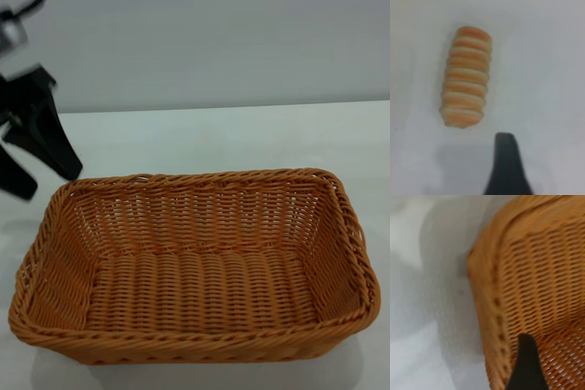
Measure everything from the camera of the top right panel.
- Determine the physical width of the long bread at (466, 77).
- 6.1 centimeters
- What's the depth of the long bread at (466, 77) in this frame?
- 39.8 centimeters
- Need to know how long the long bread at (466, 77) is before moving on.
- 14.2 centimeters
